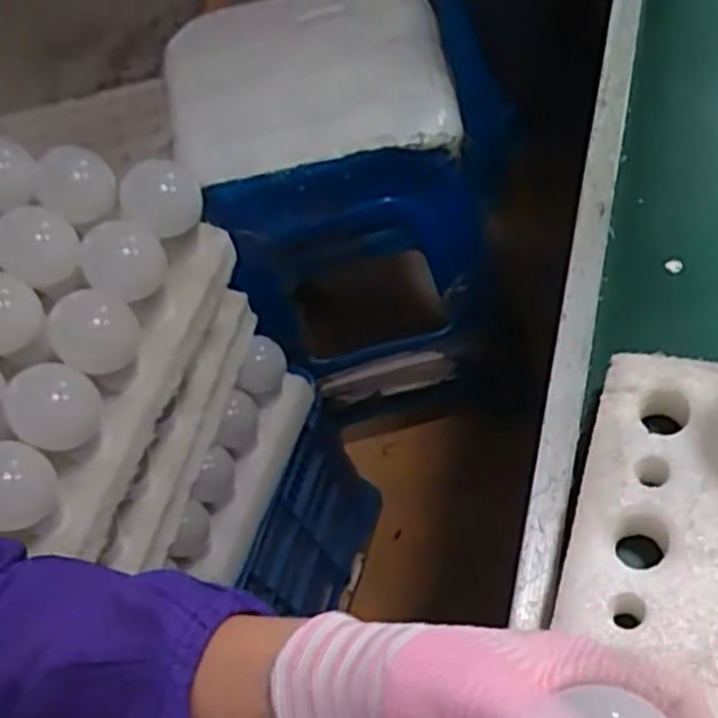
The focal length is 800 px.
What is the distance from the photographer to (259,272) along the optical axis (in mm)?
942

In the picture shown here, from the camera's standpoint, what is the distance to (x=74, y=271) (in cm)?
67.2

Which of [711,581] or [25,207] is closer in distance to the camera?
[711,581]

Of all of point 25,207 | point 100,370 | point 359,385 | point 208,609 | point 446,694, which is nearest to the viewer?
point 446,694

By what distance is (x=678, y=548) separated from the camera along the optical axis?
0.34 m

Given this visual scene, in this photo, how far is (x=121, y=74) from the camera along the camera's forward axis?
70.93 inches

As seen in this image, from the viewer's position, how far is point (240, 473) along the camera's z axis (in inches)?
34.00

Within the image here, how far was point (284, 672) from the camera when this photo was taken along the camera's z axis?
0.27m

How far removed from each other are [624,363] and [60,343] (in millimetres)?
400

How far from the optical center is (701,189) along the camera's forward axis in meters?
0.49

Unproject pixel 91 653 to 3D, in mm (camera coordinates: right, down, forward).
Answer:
(-97, 109, 302)

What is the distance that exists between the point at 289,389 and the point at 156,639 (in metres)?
0.62

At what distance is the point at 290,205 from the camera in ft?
2.94

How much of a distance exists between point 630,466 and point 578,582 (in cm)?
6.4

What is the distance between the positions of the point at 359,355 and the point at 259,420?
0.793ft

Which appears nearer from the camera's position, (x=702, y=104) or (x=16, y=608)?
(x=16, y=608)

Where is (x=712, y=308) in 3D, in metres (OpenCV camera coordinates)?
(0.201, -0.029, 0.440)

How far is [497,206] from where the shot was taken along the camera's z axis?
1219mm

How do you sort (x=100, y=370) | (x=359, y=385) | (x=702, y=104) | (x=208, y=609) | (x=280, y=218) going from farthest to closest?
1. (x=359, y=385)
2. (x=280, y=218)
3. (x=100, y=370)
4. (x=702, y=104)
5. (x=208, y=609)

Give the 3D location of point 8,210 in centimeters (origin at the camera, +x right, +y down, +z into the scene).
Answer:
(-25.6, -10.4, 68.8)

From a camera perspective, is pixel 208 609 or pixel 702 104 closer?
pixel 208 609

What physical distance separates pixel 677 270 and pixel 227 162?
53.9 cm

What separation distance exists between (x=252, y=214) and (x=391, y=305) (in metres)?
0.50
